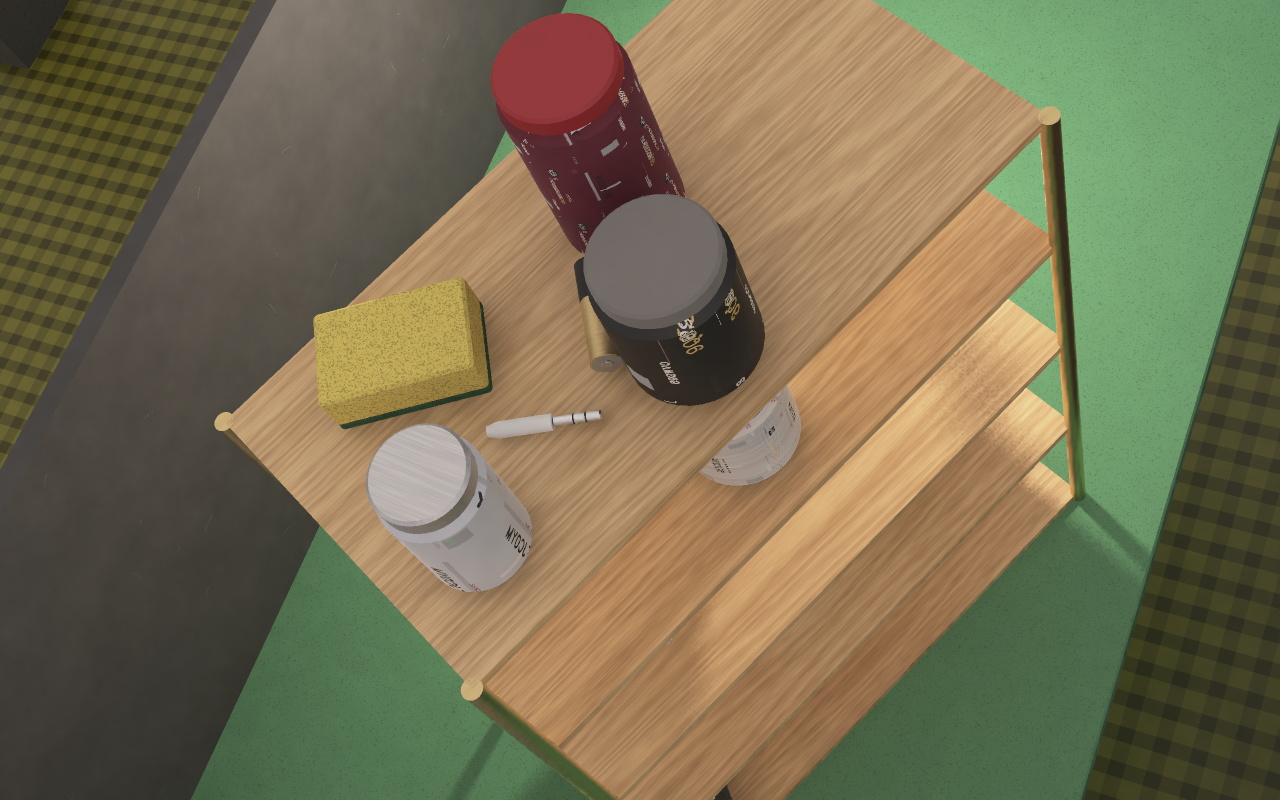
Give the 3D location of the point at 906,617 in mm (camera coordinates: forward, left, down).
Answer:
(1519, -236, 193)

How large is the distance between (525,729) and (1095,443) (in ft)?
2.411

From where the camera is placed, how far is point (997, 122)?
3.357 ft

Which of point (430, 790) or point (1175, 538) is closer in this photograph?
point (430, 790)

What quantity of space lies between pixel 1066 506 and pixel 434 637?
0.751 m

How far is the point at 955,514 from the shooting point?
139.3cm

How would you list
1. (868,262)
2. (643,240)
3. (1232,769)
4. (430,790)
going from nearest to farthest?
(643,240), (868,262), (430,790), (1232,769)

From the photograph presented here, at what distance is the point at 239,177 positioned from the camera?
1470 millimetres

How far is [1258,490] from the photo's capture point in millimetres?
2310

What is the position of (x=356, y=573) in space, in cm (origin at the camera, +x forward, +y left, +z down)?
(168.8, 27.9, 17.1)

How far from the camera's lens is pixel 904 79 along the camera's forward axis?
3.455 ft

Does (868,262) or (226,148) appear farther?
(226,148)

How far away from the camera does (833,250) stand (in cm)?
101.4

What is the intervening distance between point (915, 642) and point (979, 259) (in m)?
0.469

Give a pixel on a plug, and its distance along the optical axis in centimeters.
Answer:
[539,423], 100.3 centimeters

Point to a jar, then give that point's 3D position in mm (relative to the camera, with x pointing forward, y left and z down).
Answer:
(674,299), at (900, -18, -53)

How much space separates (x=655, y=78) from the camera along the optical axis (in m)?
1.102

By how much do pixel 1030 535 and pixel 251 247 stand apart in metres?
0.734

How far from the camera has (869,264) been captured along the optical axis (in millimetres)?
1004
